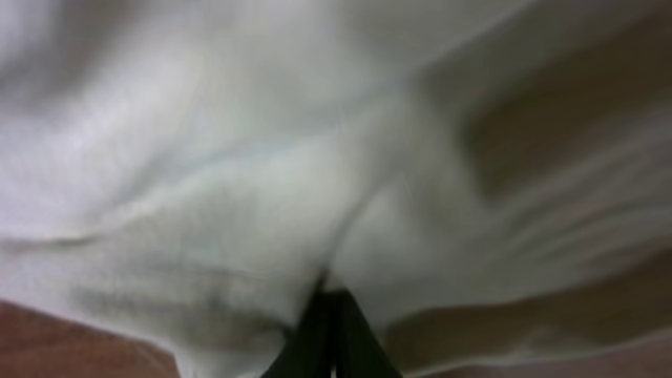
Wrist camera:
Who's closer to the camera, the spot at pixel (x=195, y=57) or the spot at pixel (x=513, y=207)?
spot at pixel (x=195, y=57)
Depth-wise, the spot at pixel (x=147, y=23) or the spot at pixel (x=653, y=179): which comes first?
spot at pixel (x=147, y=23)
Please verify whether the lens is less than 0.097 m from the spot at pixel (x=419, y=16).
yep
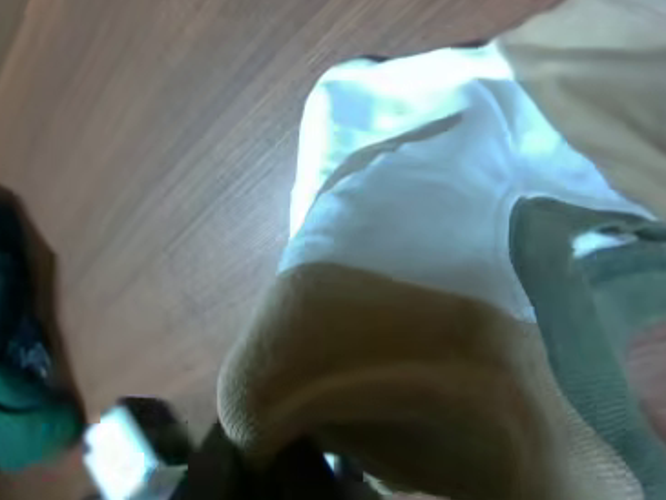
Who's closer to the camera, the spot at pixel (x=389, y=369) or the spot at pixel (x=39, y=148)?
spot at pixel (x=389, y=369)
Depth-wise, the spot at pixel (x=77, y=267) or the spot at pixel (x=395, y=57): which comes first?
spot at pixel (x=395, y=57)
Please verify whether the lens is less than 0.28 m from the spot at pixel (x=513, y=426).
yep
